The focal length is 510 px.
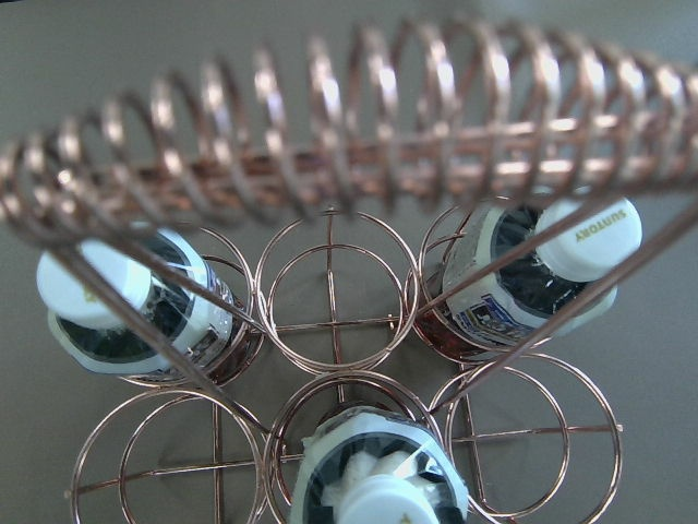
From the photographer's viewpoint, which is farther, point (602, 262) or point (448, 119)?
point (602, 262)

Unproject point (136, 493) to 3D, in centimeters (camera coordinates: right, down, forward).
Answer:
(-14.0, 15.1, 33.3)

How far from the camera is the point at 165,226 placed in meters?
0.11

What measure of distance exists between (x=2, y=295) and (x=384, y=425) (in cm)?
32.8

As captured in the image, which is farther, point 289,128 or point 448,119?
point 289,128

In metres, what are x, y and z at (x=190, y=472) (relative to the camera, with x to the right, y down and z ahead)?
(-0.107, 0.139, 0.340)

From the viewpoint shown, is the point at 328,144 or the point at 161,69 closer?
the point at 328,144

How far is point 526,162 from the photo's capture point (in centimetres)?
10.4

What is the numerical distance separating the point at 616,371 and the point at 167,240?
331 mm

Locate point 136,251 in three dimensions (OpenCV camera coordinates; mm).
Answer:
(-50, -3, 118)

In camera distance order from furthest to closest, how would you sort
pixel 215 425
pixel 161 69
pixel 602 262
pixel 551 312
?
pixel 161 69
pixel 215 425
pixel 551 312
pixel 602 262

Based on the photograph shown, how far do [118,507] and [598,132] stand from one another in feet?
1.16

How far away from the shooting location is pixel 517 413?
1.180 feet

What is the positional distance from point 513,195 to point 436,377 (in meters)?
0.28

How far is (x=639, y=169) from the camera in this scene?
10.4 cm

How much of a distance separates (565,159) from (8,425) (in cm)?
38.5

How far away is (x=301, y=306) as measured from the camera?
1.237 ft

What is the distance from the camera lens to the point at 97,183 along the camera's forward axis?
4.25 inches

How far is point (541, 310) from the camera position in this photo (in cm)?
19.8

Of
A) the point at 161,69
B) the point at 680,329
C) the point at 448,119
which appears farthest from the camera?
the point at 161,69

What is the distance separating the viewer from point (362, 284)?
38.5 centimetres

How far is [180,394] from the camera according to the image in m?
0.35

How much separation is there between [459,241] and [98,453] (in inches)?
10.81
